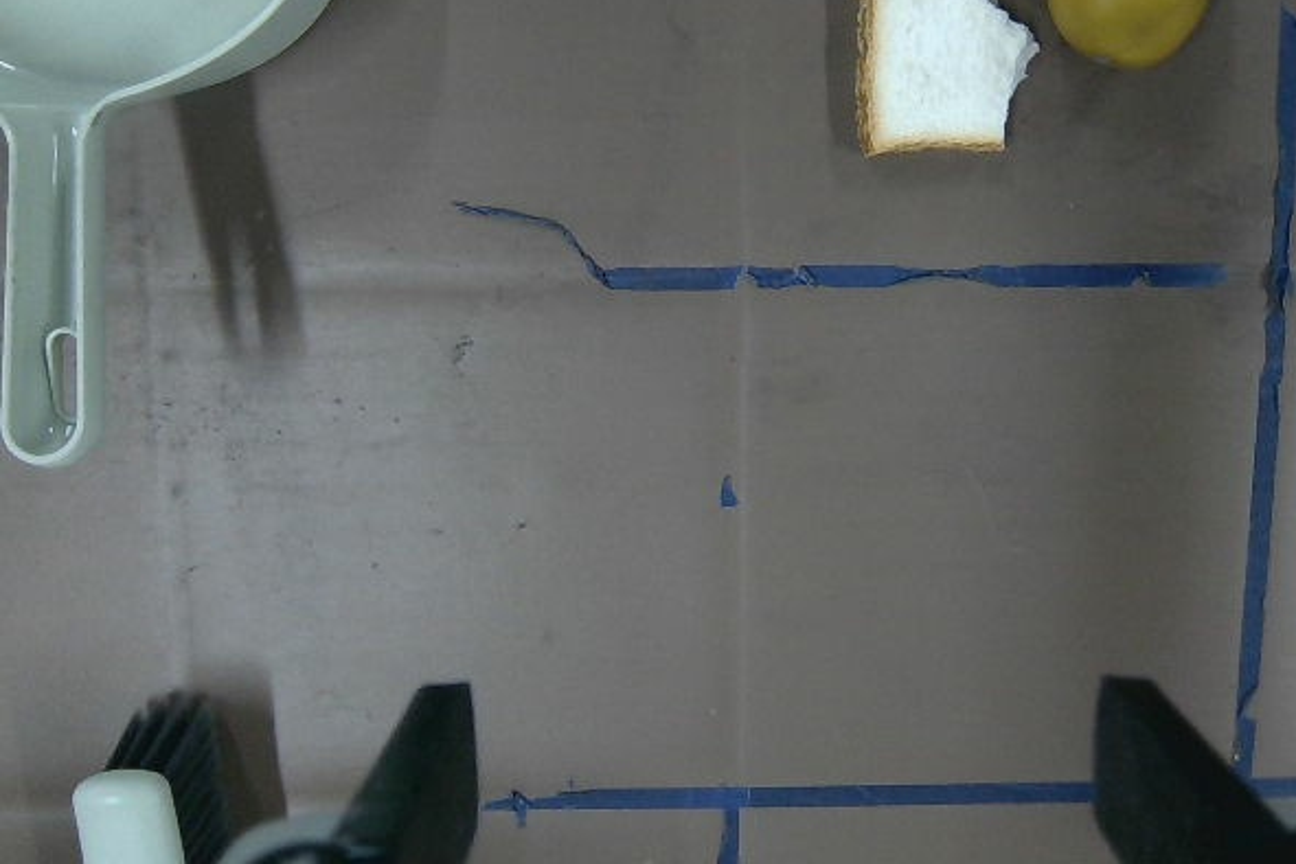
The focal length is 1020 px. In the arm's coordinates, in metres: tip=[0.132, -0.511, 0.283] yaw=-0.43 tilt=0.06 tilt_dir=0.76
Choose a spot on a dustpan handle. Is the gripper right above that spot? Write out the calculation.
Dustpan handle: pixel (51, 360)
Going straight down, the gripper lands at: (722, 432)
Error right in the image ≈ -0.239 m
Error up in the image ≈ 0.043 m
Image right, in the arm's axes = (cos(yaw), sin(yaw)) = (cos(-0.43), sin(-0.43)) = (0.909, -0.417)
Image up, in the arm's axes = (-sin(yaw), cos(yaw)) = (0.417, 0.909)
Move = error right × image right + error up × image up = -0.239 × (0.909, -0.417) + 0.043 × (0.417, 0.909) = (-0.199, 0.139) m
Goal = tip + move = (0.132, -0.511) + (-0.199, 0.139) = (-0.067, -0.372) m
Distance to move = √((-0.199)² + 0.139²) = 0.243 m
Lined up (within 0.02 m)? 0.243 ≥ 0.02, so no
